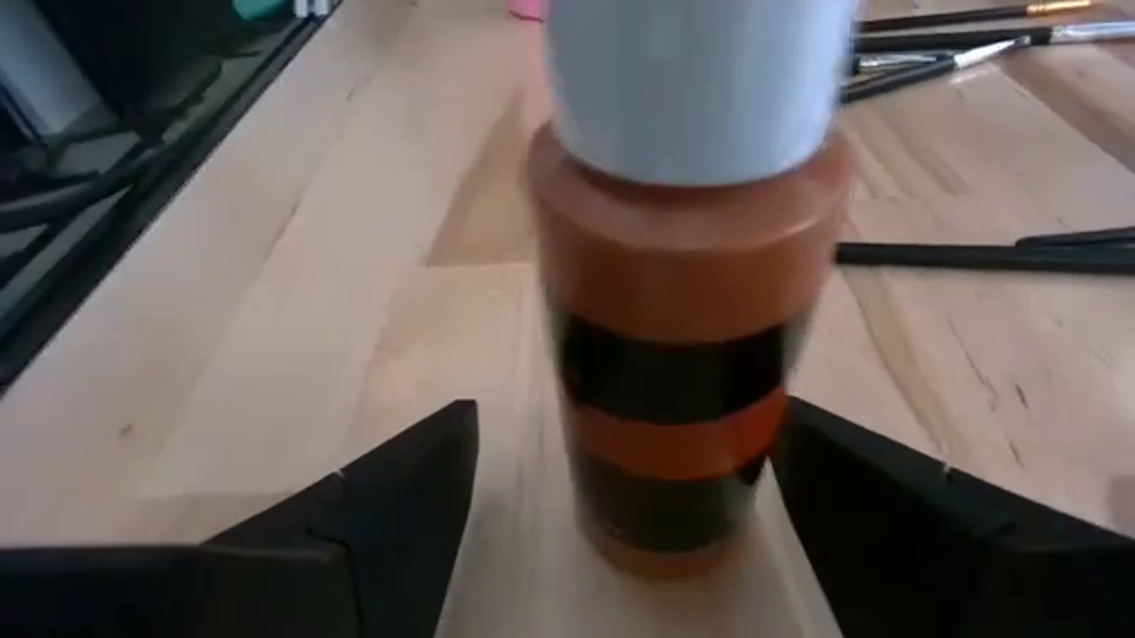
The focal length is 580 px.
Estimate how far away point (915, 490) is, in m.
0.068
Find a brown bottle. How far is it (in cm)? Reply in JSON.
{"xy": [703, 277], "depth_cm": 5.5}
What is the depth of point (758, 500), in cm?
11.1
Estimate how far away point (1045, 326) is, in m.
0.135
